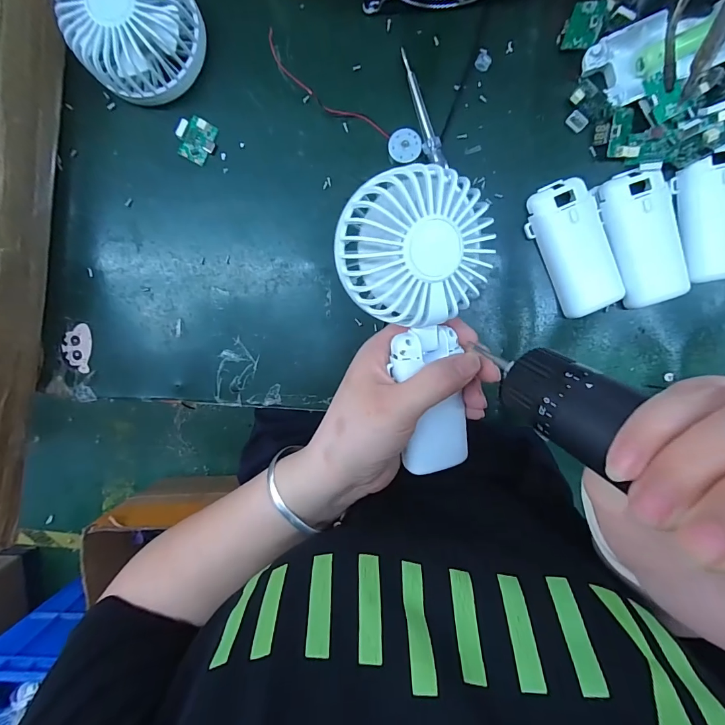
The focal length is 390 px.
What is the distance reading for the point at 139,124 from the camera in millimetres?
298

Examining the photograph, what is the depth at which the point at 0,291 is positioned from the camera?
0.892 ft

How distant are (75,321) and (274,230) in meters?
0.18

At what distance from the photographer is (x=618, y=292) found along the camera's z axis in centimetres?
28.2

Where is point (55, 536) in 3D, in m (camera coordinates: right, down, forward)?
(-0.849, 0.482, 1.072)

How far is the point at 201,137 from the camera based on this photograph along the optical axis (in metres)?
0.29

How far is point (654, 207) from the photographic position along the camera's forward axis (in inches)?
10.59

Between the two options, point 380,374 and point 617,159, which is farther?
point 617,159

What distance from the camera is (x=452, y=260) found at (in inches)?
8.26

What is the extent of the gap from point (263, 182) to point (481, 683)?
13.32 inches

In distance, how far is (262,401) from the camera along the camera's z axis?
1.043 feet

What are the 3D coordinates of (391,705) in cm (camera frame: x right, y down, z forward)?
(1.2, 14.8, 16.7)

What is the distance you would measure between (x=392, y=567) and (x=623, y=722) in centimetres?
11.2

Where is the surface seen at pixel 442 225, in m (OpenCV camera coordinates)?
(0.042, -0.072, 0.202)

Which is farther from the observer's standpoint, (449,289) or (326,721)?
(449,289)

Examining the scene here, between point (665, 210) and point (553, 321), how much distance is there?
4.12 inches

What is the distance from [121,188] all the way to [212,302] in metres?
0.11

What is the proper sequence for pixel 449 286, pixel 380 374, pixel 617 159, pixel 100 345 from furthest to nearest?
pixel 100 345 → pixel 617 159 → pixel 380 374 → pixel 449 286

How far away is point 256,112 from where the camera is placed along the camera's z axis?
0.969 ft

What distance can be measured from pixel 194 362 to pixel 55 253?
5.52 inches

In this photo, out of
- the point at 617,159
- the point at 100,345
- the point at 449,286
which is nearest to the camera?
the point at 449,286

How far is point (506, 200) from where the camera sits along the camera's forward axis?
288mm
